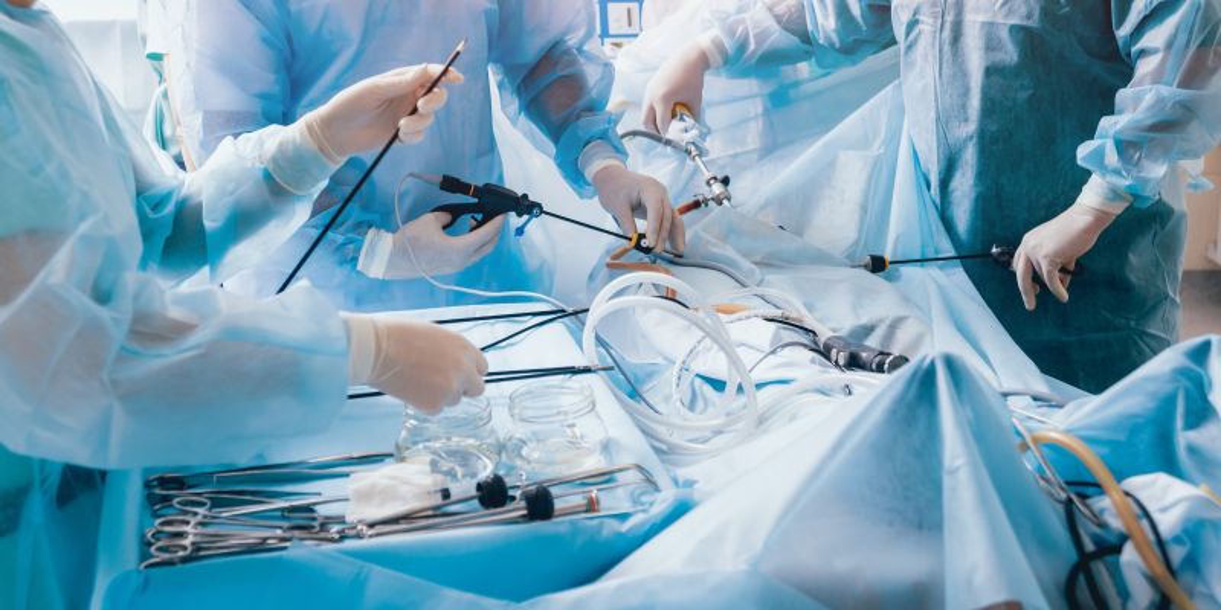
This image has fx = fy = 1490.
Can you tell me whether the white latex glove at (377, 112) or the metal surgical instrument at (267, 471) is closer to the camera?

The metal surgical instrument.

